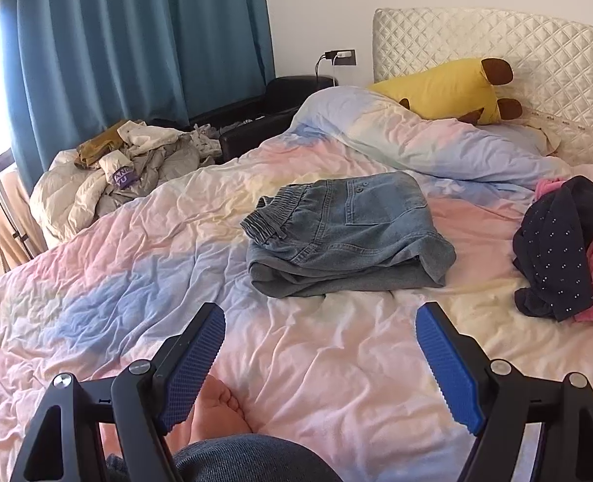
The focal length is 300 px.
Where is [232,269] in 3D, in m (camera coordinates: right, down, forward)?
(-0.117, 0.052, 0.542)

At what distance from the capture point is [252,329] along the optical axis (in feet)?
1.29

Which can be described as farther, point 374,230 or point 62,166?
point 62,166

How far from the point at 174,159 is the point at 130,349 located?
1.01 m

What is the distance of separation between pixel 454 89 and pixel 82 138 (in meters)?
1.74

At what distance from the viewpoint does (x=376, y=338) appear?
0.36 metres

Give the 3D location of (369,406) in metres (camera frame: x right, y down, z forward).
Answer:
(0.073, 0.174, 0.273)

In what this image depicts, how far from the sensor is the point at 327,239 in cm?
46.9

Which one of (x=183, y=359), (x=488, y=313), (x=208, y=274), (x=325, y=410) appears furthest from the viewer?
(x=208, y=274)

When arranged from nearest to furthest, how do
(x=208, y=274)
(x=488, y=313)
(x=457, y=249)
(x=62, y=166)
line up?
(x=488, y=313) → (x=457, y=249) → (x=208, y=274) → (x=62, y=166)

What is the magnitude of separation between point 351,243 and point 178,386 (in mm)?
389

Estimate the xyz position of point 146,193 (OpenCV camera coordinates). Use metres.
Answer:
(-0.628, -0.191, 1.130)

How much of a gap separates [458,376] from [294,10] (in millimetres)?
1907

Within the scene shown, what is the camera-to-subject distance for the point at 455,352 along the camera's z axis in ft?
0.27

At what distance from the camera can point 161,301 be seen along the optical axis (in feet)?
1.56

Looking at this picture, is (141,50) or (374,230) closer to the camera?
(374,230)

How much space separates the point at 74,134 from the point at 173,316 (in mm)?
1460

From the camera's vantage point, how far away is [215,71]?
5.227 feet

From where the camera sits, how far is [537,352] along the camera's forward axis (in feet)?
0.89

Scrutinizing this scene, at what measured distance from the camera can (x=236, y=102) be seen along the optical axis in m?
1.78

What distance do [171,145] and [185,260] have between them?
2.800ft

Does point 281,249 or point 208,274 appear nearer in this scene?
point 281,249

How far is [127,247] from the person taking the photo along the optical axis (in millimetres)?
608
